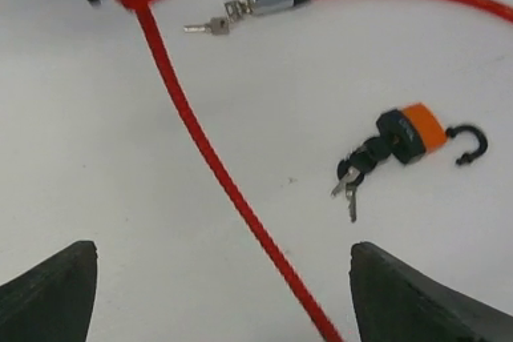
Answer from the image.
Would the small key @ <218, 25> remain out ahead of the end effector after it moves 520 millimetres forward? no
